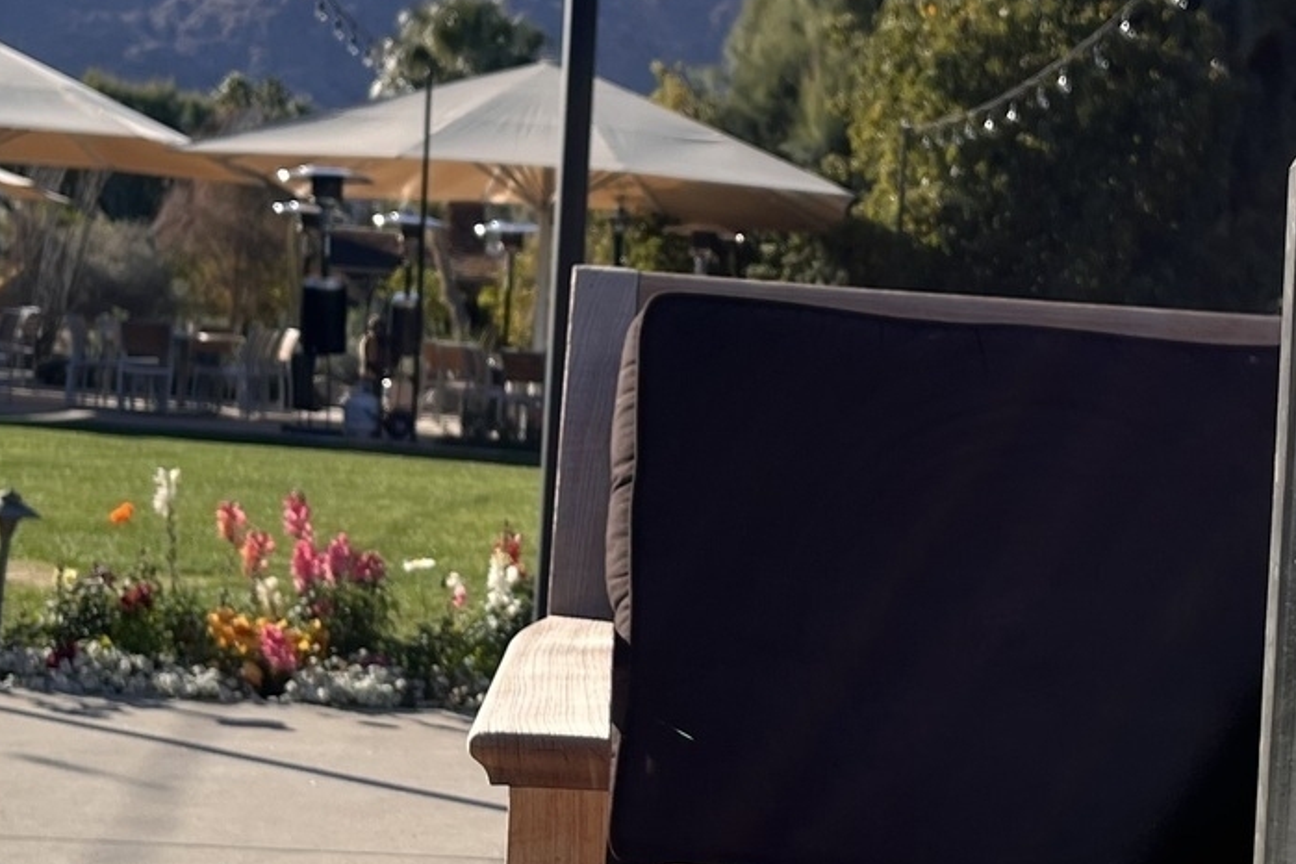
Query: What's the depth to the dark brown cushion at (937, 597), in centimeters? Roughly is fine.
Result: roughly 266cm
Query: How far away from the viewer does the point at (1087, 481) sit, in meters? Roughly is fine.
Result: roughly 2.69m
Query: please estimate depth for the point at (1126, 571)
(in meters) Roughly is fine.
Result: roughly 2.68m
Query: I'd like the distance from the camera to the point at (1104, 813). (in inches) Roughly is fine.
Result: roughly 104in
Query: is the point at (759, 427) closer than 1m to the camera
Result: no
